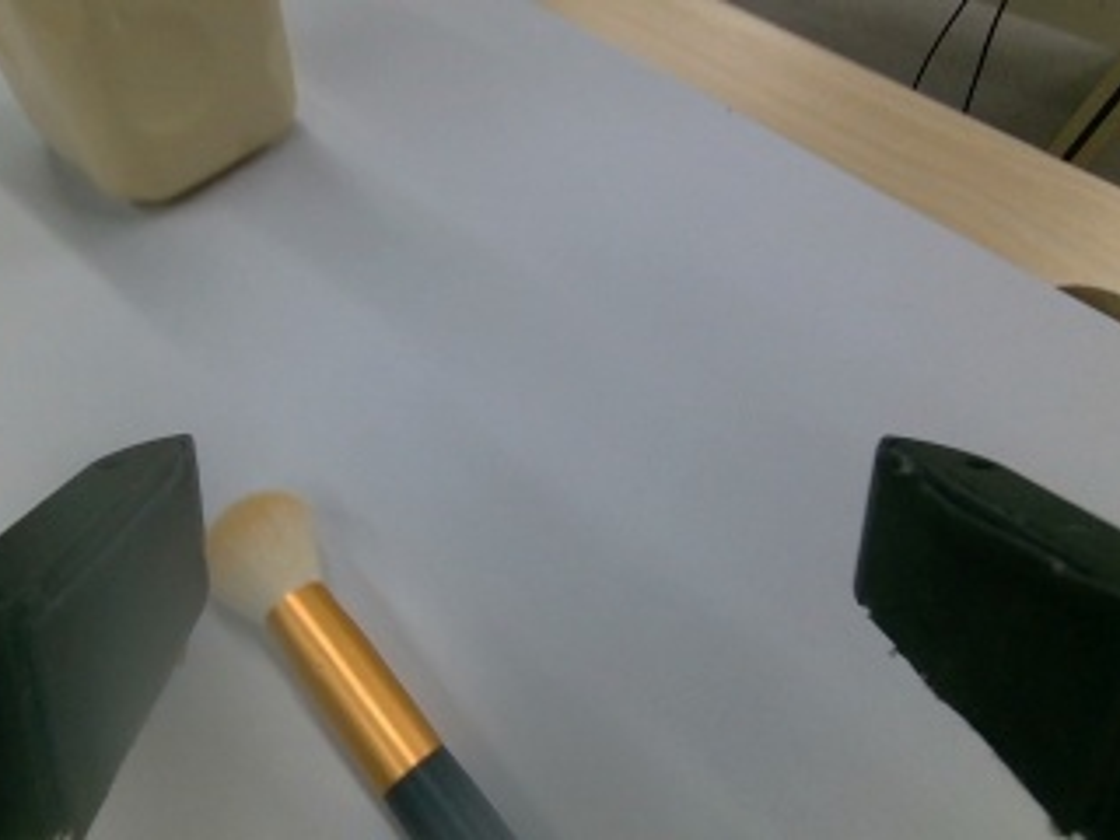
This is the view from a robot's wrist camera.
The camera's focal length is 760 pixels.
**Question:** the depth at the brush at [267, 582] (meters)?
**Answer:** That's 0.17 meters.

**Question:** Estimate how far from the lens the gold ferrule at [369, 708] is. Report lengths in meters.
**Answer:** Roughly 0.16 meters.

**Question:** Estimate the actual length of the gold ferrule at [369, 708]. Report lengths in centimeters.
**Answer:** Maybe 4 centimeters.

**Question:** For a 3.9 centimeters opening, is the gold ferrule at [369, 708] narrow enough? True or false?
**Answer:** true

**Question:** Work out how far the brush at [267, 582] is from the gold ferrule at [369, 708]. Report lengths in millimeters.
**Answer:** About 36 millimeters apart.

